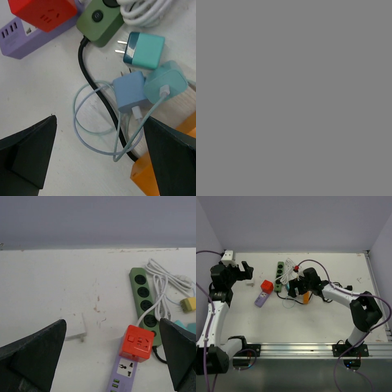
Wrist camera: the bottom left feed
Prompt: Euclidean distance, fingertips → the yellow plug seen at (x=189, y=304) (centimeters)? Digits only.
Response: 39.2

